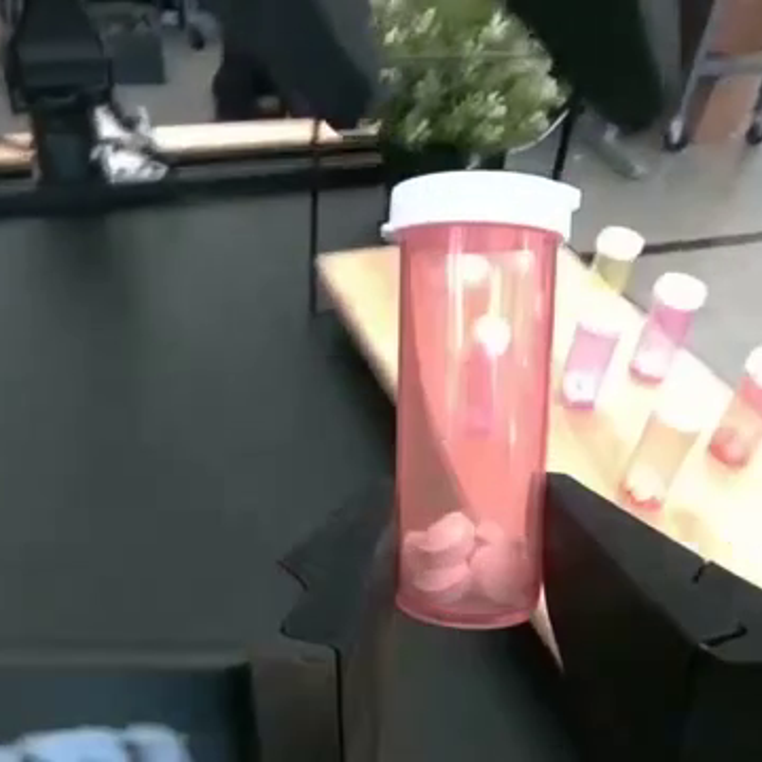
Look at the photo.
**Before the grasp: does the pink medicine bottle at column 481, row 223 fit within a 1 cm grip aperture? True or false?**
false

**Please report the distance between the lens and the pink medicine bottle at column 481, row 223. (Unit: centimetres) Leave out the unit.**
9.6

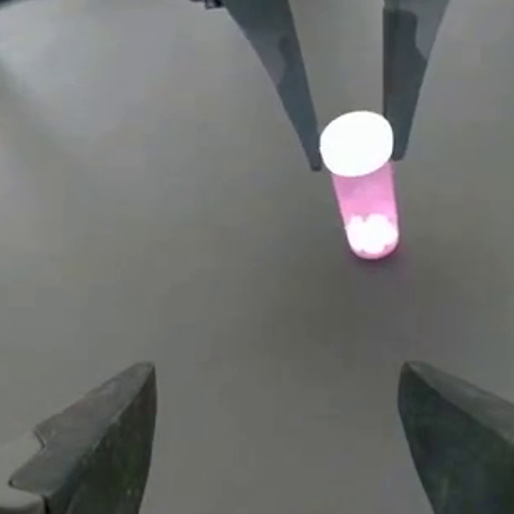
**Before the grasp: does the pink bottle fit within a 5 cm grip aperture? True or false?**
true

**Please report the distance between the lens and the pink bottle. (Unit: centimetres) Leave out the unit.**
20.0

